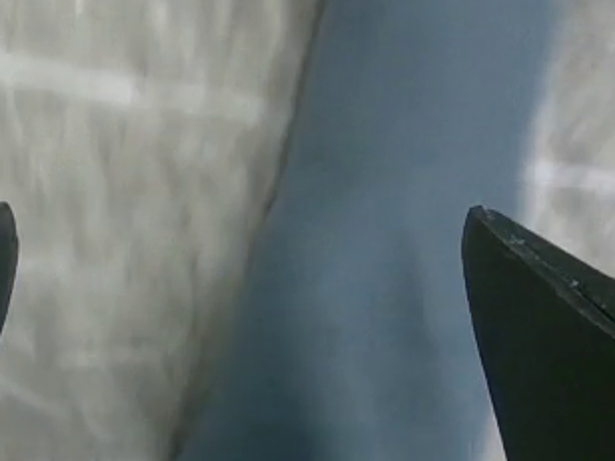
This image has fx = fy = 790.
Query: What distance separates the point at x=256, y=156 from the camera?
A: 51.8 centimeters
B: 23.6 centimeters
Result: B
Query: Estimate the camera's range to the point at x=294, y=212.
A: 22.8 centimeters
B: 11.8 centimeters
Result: A
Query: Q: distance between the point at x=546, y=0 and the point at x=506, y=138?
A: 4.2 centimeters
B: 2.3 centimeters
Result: A
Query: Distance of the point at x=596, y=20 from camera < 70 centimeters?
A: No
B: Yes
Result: B
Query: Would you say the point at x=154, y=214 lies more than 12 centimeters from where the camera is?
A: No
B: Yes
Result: B
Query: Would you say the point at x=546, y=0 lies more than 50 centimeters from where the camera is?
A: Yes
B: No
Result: B
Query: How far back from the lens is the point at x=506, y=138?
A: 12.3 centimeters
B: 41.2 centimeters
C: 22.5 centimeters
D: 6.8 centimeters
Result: C
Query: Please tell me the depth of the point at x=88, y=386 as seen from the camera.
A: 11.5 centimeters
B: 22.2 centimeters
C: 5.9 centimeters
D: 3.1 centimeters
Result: B
